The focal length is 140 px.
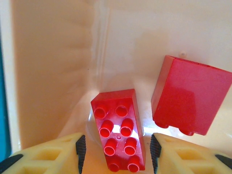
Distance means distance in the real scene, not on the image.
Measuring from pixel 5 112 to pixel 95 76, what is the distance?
6.4 centimetres

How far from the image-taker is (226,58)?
96mm

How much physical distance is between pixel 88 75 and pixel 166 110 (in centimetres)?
6.4

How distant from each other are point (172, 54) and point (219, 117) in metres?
0.06

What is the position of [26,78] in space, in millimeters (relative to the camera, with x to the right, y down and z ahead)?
(-40, -3, 62)

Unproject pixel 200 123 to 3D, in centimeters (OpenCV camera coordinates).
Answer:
(4.7, 2.1, 7.9)

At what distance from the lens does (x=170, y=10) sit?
0.10m

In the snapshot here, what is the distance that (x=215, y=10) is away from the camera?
3.55 inches

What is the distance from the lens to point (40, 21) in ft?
0.20

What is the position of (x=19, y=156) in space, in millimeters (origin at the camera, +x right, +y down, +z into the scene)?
(-43, 31, 62)

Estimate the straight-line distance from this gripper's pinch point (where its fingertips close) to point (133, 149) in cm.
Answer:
2.1

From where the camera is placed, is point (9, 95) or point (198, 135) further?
point (198, 135)

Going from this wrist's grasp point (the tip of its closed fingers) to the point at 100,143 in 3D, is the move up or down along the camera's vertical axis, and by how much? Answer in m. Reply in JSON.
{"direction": "down", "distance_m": 0.019}

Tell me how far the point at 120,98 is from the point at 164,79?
0.03m

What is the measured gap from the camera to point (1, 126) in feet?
0.22

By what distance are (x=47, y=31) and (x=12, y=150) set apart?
61 millimetres

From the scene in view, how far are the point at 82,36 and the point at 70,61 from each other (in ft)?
0.06

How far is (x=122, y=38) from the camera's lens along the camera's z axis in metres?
0.10

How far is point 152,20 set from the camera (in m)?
0.10

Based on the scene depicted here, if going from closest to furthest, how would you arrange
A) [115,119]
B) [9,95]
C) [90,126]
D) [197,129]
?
1. [9,95]
2. [197,129]
3. [115,119]
4. [90,126]

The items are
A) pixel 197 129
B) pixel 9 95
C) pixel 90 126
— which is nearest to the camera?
pixel 9 95

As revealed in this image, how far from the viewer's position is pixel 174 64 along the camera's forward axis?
0.07m

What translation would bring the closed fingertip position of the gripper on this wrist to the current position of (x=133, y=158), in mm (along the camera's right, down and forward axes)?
(12, 22, 16)

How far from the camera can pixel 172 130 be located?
11.8 cm

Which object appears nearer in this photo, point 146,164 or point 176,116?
point 176,116

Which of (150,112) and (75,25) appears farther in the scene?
(150,112)

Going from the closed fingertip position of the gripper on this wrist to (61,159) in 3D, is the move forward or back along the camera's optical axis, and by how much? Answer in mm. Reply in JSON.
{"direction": "back", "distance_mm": 34}
